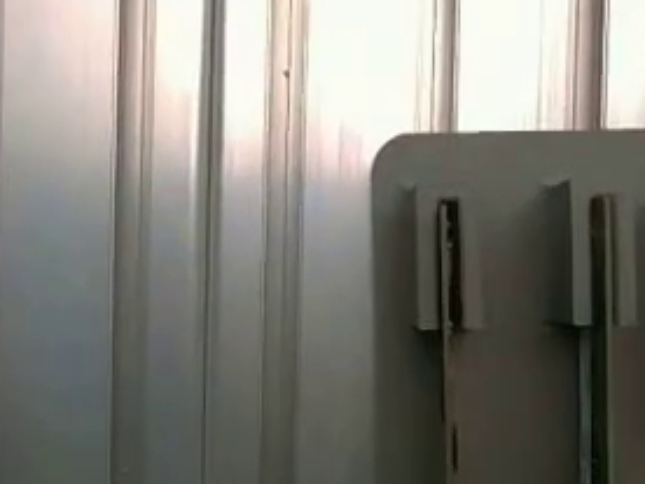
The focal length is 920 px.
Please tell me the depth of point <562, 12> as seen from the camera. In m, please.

0.247 m.

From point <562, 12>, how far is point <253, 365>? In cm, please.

12.5 cm

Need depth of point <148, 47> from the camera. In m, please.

Depth: 0.251 m.

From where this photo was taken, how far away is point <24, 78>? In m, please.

I'd estimate 0.248 m.

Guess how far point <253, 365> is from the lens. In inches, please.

It's 9.6 in away.

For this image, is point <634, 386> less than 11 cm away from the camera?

no

